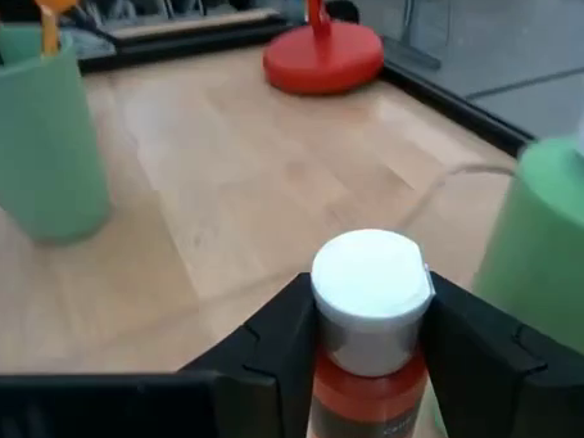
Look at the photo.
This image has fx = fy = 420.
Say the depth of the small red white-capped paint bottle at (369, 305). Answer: Approx. 0.082 metres.
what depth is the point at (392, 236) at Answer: Approx. 0.096 metres.
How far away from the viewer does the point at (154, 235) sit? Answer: Approx. 0.307 metres.
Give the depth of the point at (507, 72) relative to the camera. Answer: Approx. 2.498 metres.
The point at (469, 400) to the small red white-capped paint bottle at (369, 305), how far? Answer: Approx. 0.024 metres.
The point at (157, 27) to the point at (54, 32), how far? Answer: Approx. 0.472 metres.
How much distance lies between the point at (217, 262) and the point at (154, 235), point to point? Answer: Approx. 0.056 metres.
